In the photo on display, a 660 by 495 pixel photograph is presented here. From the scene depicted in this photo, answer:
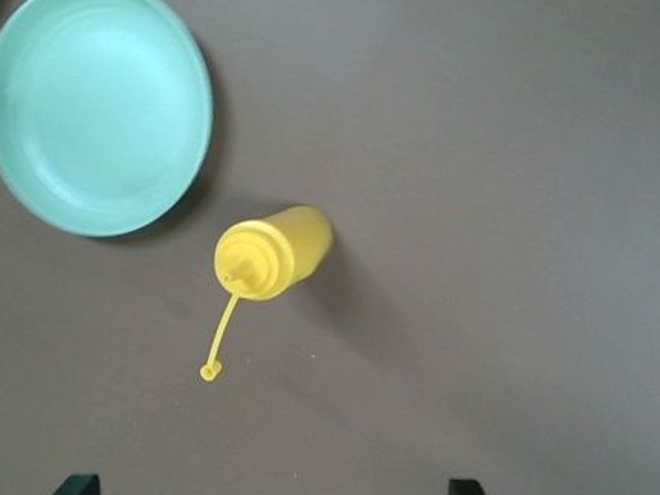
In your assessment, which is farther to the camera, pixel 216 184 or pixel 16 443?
pixel 16 443

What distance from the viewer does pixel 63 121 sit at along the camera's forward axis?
0.494 meters

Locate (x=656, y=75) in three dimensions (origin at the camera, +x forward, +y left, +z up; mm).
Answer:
(411, -223, 117)

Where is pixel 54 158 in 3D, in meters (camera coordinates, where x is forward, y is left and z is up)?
(0.499, 0.234, 0.076)

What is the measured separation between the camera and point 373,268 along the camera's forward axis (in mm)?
463

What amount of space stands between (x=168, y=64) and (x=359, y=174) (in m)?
0.175

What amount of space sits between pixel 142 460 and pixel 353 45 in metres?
0.400

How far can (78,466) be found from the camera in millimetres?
538

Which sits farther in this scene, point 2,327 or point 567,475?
point 2,327

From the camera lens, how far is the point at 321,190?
0.464 metres

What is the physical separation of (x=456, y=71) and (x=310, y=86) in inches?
4.26

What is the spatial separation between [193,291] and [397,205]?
7.28 inches

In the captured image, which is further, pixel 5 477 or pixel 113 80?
pixel 5 477

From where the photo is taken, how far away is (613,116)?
0.419 meters

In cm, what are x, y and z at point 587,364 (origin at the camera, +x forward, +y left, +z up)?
(44.0, -19.2, -8.8)

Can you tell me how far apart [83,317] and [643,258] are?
457 mm

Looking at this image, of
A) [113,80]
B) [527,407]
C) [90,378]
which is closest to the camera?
[527,407]

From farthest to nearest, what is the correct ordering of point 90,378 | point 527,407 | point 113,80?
point 90,378
point 113,80
point 527,407

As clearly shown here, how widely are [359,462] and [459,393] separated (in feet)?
0.335

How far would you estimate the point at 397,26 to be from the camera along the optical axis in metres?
0.440

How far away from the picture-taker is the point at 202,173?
481 millimetres

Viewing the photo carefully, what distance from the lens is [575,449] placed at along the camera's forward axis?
0.449m

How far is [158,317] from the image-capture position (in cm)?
50.4
